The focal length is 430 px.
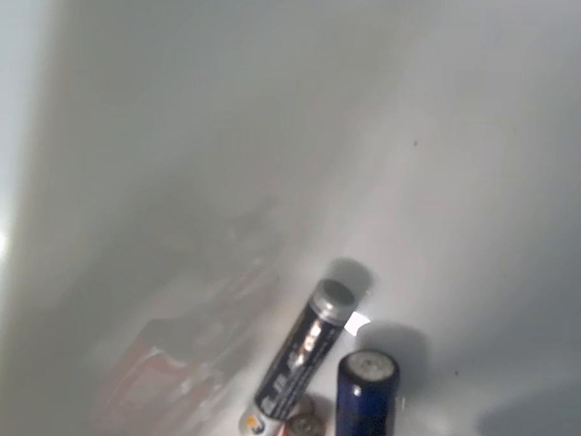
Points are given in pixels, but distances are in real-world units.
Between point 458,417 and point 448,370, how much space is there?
1.2 cm

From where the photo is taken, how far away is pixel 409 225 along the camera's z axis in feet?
0.285

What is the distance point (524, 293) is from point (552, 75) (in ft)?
0.129

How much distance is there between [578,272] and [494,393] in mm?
31

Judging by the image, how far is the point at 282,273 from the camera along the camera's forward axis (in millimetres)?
103

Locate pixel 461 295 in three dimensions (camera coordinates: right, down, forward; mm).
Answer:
(36, 15, 85)

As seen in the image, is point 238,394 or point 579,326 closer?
point 579,326

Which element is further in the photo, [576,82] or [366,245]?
[366,245]

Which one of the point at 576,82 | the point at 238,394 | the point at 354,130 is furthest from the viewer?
the point at 238,394

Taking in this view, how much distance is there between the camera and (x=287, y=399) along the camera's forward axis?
99 mm

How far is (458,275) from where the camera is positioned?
84 mm

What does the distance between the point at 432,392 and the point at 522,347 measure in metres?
0.023

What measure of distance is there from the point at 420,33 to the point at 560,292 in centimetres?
5.4

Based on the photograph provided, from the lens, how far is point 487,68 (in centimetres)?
7.5

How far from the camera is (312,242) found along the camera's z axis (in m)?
0.098

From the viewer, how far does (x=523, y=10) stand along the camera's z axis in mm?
71

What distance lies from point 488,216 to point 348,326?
39 millimetres

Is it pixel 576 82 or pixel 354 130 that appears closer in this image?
pixel 576 82

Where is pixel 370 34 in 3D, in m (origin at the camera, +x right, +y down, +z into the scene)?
(0.016, -0.032, 0.082)

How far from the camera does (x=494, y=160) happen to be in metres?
0.076

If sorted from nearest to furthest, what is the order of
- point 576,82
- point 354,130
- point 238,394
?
point 576,82 < point 354,130 < point 238,394

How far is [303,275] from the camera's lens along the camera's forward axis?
0.101 m

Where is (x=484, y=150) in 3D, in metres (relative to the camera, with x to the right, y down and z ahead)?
(0.037, -0.012, 0.076)
